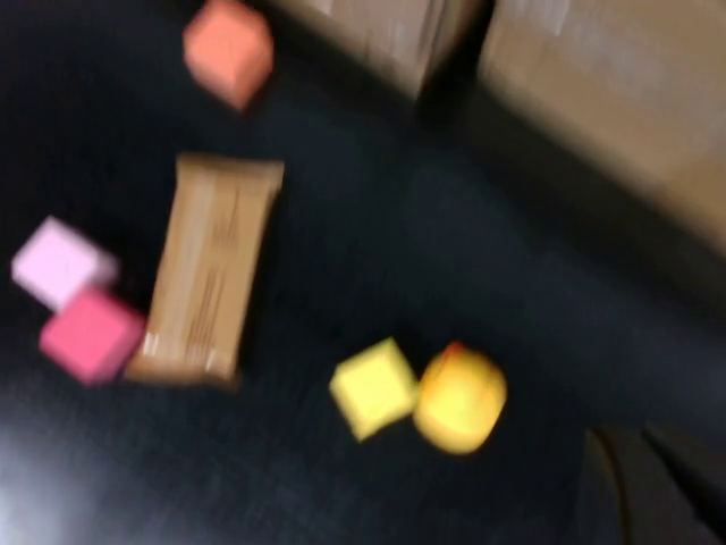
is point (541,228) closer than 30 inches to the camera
Yes.
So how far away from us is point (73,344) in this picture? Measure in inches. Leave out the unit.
14.0
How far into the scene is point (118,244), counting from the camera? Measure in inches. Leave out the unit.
15.9
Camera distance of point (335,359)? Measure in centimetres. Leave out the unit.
39.9
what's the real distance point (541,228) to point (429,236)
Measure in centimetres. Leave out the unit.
6.7
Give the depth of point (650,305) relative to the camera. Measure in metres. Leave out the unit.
0.406
